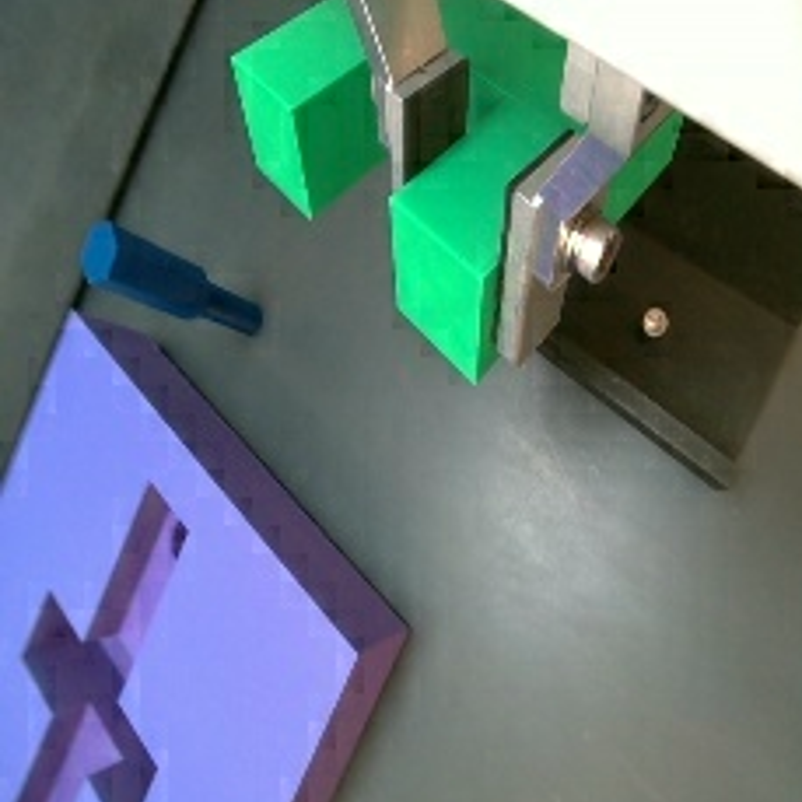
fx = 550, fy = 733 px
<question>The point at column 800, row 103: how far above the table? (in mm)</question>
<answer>190 mm</answer>
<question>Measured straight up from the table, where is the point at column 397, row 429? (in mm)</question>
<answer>0 mm</answer>
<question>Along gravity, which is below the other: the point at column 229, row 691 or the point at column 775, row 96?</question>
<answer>The point at column 229, row 691</answer>
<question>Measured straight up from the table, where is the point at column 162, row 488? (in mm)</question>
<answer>54 mm</answer>
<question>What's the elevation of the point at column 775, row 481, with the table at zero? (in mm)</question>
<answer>0 mm</answer>
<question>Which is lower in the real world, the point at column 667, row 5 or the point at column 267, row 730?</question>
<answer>The point at column 267, row 730</answer>
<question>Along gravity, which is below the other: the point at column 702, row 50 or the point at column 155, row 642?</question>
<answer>The point at column 155, row 642</answer>
